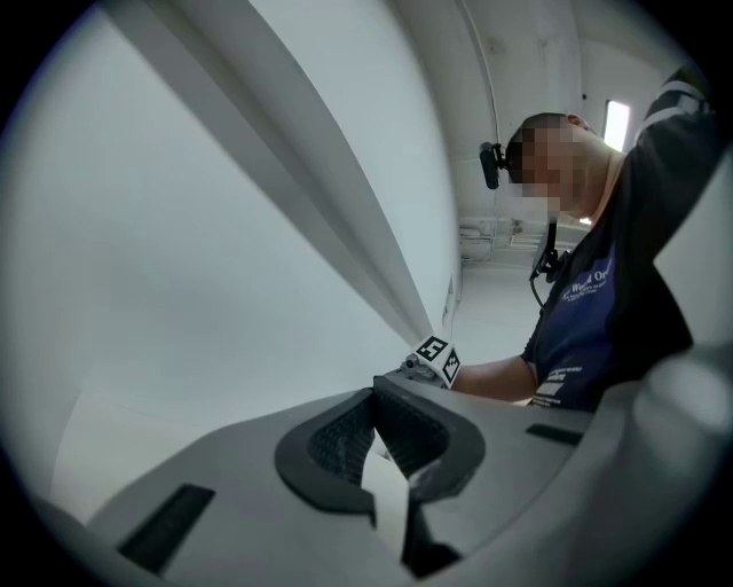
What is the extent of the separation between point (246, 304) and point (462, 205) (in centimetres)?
245.6

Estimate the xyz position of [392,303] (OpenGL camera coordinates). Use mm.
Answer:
(134, -61, -1030)

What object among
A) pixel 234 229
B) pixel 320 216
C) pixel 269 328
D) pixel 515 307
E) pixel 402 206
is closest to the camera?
pixel 234 229

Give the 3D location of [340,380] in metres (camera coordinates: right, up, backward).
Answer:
(-0.126, -0.376, -0.696)

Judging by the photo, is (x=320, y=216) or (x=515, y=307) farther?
(x=515, y=307)

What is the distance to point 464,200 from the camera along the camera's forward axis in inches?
73.31

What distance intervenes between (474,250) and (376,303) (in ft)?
7.91

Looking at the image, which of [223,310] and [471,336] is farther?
[471,336]

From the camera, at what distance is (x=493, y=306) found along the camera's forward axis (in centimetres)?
229.6

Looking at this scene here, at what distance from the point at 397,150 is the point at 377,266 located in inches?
19.42

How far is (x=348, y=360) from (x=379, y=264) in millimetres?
454

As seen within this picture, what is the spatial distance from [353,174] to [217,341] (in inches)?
20.75

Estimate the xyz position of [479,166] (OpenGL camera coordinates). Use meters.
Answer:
(1.166, 1.349, -1.417)

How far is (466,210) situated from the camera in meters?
1.97

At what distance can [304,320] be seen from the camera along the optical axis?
51.6cm

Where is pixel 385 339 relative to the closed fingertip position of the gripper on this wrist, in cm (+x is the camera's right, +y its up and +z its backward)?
(8.6, -23.0, -91.0)

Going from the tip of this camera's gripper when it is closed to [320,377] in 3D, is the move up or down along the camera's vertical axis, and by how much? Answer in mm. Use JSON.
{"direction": "down", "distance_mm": 261}

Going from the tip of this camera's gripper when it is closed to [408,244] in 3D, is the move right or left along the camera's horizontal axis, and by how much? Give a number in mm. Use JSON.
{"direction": "right", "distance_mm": 147}

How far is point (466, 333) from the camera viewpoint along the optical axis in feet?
7.51

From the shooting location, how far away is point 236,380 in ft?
1.13

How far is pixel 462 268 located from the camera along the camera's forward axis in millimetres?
2809

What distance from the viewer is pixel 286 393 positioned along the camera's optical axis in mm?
472

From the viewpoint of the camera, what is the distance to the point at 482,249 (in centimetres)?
238.7

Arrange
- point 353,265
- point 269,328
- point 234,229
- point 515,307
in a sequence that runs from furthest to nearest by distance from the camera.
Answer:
point 515,307
point 353,265
point 269,328
point 234,229

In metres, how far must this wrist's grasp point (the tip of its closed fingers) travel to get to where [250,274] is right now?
0.40

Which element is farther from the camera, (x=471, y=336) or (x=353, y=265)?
(x=471, y=336)

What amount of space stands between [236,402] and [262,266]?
14.37 inches
